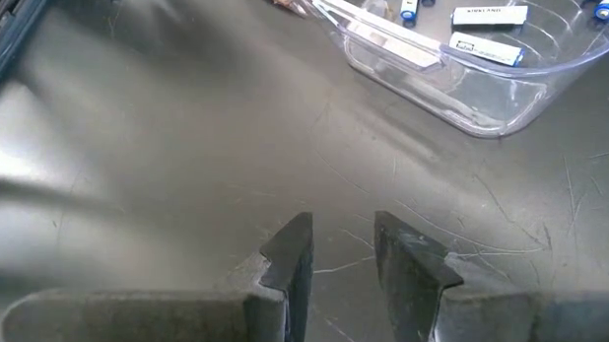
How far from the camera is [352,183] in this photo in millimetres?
231

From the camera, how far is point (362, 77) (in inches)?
9.64

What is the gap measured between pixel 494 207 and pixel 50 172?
1.539 feet

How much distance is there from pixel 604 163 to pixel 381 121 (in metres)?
0.129

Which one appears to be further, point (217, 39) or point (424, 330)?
point (217, 39)

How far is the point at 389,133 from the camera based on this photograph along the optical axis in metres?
0.227

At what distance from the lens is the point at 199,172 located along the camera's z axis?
0.293 m

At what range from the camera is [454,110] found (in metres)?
0.209

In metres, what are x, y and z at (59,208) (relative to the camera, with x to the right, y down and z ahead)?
(-0.281, 0.043, 0.370)

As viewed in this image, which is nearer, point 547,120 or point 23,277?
point 547,120

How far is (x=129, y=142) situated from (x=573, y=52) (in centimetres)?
38.2

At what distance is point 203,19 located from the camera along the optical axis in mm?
334

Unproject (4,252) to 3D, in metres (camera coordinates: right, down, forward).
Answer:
(-0.366, 0.100, 0.396)

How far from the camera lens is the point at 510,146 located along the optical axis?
19.3 centimetres

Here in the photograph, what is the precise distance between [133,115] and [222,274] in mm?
206

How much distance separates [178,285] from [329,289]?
0.138 m

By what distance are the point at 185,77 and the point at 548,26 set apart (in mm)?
302

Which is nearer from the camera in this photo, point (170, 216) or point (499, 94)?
point (499, 94)

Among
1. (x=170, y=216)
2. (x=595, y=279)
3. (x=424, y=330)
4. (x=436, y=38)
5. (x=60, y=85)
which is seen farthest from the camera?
(x=60, y=85)

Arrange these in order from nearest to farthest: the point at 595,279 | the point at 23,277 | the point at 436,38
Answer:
1. the point at 595,279
2. the point at 436,38
3. the point at 23,277

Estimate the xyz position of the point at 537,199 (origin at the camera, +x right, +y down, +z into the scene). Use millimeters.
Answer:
(135, 17, 182)

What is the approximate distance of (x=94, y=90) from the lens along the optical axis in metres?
0.390

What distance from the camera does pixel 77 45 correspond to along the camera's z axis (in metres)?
0.426
